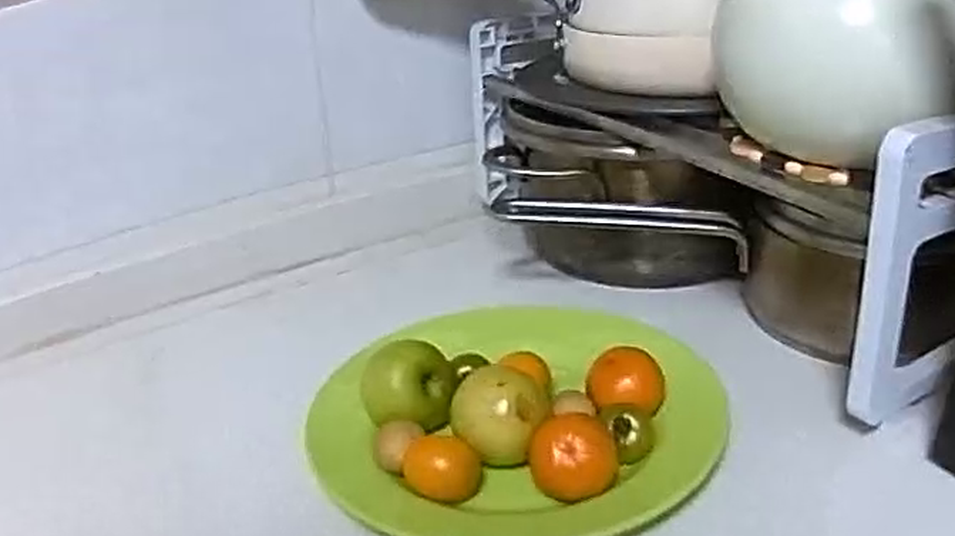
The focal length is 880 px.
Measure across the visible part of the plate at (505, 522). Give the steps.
Real size ≈ 21.8 cm
Edge pixels: (305, 432), (727, 432)
Size in pixels = 727 − 305 = 422 px
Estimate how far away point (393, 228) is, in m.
0.70
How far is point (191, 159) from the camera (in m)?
0.60
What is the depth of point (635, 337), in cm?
52.3
